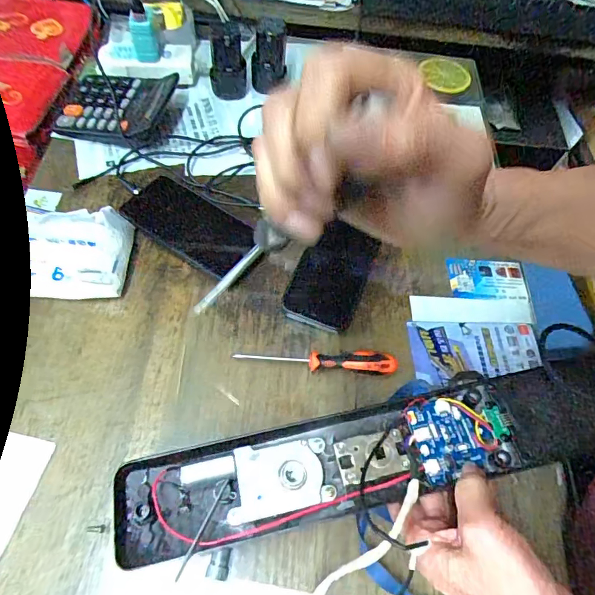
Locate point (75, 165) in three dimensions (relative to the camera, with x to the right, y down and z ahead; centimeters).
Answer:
(-29.2, -17.4, 58.2)

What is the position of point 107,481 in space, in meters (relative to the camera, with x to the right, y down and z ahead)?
(-0.163, 0.158, 0.380)

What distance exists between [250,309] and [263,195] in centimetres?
27.3

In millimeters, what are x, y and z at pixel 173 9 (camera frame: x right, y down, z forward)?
(-187, -434, 668)

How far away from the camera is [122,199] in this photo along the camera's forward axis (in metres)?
0.528

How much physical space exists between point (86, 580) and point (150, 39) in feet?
2.077

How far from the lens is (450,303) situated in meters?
0.484

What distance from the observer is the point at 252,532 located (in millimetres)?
308

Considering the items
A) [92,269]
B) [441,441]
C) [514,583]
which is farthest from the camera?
[92,269]

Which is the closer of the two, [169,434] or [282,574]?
[282,574]

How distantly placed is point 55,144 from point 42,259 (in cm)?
21.2

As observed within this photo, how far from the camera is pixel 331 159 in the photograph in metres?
0.165

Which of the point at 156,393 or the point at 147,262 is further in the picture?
the point at 147,262

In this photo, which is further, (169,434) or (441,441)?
(169,434)

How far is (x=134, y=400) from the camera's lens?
0.415 m

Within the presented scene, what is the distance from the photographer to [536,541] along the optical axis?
0.365m

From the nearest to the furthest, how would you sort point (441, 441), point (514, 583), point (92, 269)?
1. point (514, 583)
2. point (441, 441)
3. point (92, 269)

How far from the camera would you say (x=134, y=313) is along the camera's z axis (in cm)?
46.1

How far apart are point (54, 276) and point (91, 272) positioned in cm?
4.6

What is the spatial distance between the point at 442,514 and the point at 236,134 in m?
0.506

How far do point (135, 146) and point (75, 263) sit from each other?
200 millimetres

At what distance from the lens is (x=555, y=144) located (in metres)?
0.948

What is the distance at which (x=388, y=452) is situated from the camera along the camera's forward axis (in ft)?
1.103
